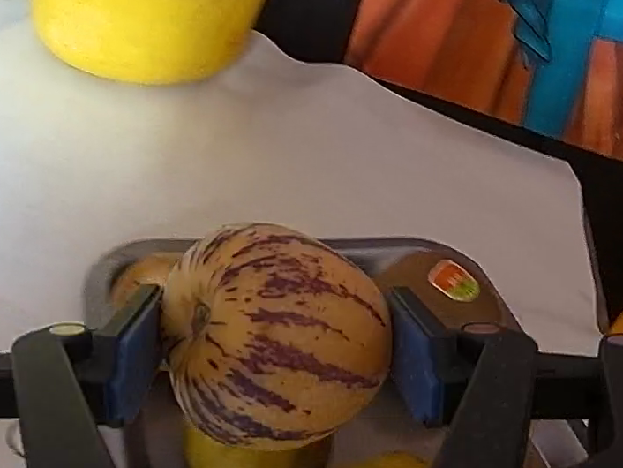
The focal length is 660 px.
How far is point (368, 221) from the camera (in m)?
0.395
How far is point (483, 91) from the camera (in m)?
0.810
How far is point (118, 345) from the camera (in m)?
0.106
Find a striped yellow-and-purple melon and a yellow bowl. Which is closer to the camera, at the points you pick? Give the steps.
Striped yellow-and-purple melon: pixel (274, 329), depth ≈ 11.8 cm
Yellow bowl: pixel (137, 30), depth ≈ 42.0 cm
Compare the depths: 11.8 < 42.0
Closer to the camera: striped yellow-and-purple melon
